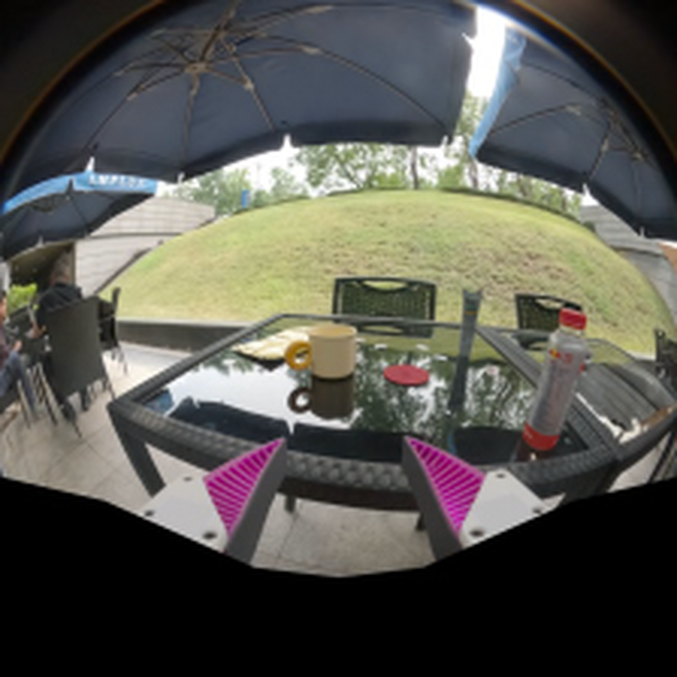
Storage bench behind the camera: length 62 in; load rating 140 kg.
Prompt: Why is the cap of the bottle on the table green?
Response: The bottle's cap is red, not green.

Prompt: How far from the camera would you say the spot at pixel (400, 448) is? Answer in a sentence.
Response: From the look of it, the spot at pixel (400, 448) is 28.9 cm from the camera.

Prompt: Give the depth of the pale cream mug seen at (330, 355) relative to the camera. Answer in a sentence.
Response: The distance between the lens and the pale cream mug seen at (330, 355) is 46.1 cm.

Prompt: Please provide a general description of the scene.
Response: The photo shows an outdoor seating area with dark woven furniture beneath large dark umbrellas, beside a grassy slope with trees beyond it. A mug, a bottle and a few other items rest on a reflective glass-topped table, and people are seated at the left. Two gripper fingers with magenta ribbed surfaces extend into the foreground.

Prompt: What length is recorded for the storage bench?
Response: 62 in

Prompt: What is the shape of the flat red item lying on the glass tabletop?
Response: Round

